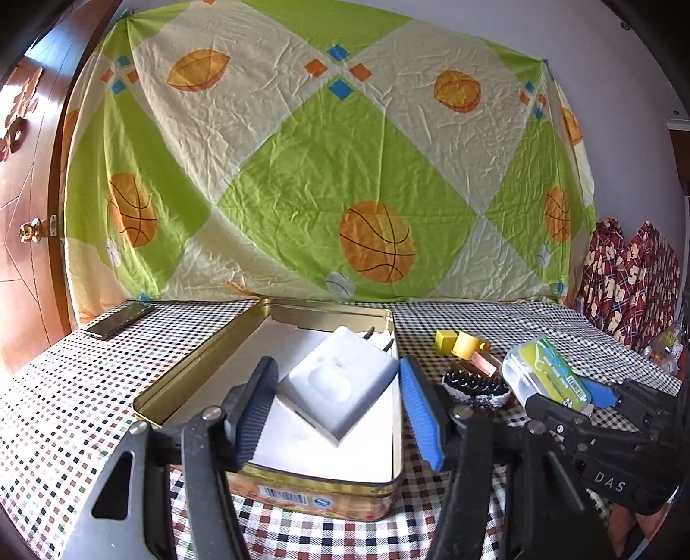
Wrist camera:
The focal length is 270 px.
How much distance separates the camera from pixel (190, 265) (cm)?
around 46.6 centimetres
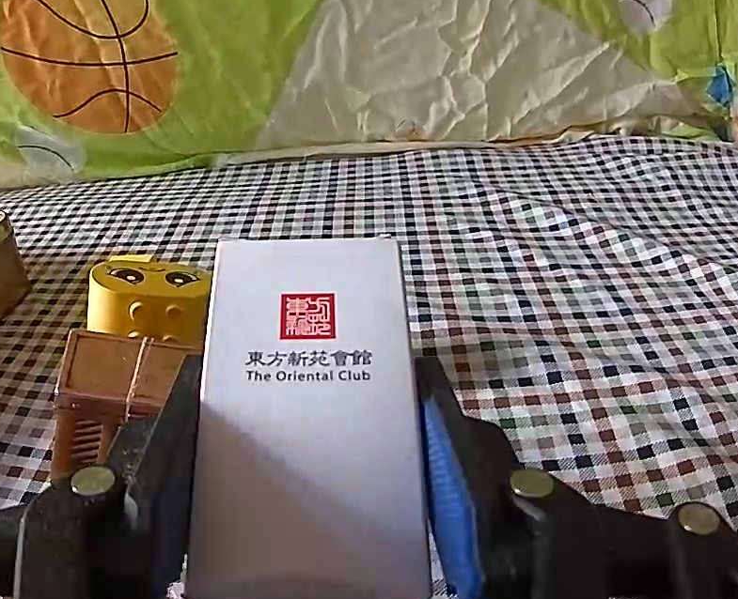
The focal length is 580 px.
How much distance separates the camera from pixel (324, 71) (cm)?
around 43.0 centimetres
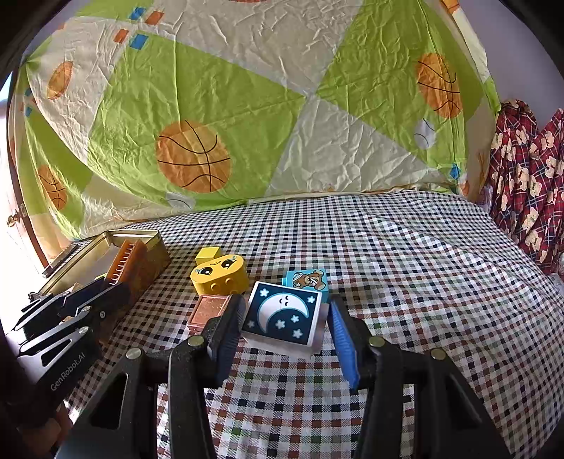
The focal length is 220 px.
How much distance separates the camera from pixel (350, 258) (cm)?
around 26.0 centimetres
